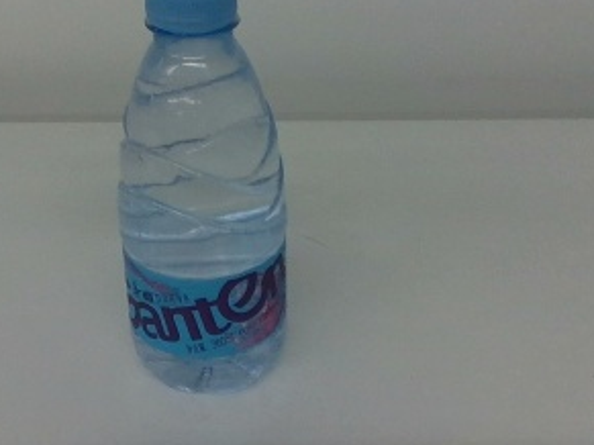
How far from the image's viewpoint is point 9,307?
0.417 metres

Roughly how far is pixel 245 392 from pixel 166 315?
5.6 cm

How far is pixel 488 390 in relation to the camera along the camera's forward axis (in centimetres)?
38.1

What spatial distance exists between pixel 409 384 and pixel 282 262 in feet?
0.252

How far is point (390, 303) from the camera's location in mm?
427

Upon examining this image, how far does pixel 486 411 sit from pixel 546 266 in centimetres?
11.0

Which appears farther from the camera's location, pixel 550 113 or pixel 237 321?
pixel 550 113

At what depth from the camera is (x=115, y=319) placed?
1.351 ft

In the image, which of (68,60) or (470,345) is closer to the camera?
(470,345)

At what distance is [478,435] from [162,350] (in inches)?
4.88

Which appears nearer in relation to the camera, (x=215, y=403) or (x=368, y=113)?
(x=215, y=403)

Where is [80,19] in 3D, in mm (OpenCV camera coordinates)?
(-140, -132, 586)

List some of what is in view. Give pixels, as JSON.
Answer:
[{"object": "water bottle", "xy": [203, 190]}]

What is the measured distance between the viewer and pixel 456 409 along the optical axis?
37.1 centimetres

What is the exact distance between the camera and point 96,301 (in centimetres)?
42.2

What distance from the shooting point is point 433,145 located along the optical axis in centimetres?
56.1

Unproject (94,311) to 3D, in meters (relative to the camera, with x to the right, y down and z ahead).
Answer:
(-0.092, 0.040, 0.416)

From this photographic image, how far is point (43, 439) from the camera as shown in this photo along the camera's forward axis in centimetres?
34.9
